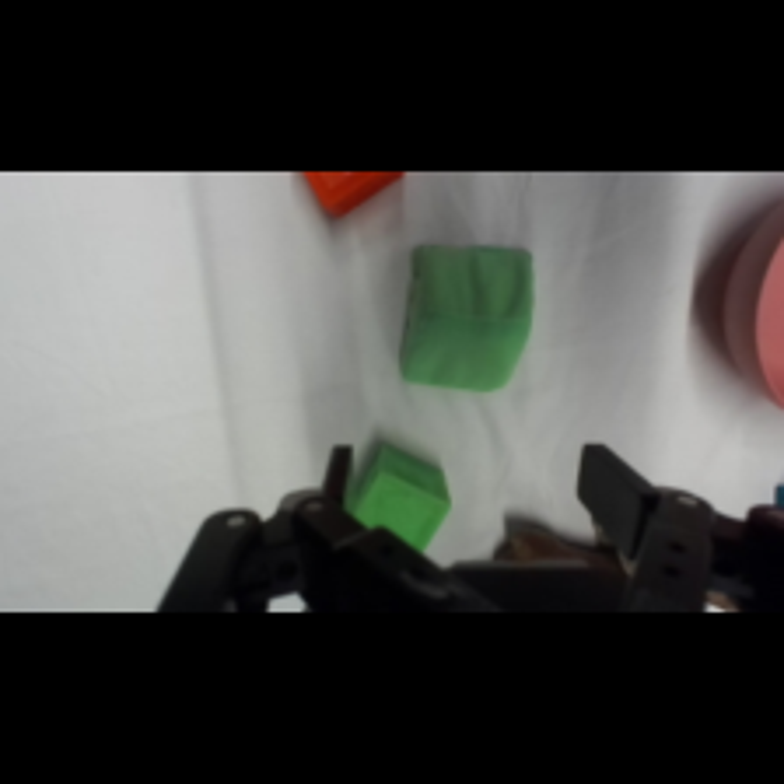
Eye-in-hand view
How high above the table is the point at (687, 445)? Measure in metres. 0.000
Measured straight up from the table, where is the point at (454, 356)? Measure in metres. 0.034
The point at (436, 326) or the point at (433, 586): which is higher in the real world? point at (433, 586)
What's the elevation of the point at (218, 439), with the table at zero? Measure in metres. 0.000
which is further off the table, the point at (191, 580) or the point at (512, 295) point at (191, 580)
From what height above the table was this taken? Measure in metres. 0.313
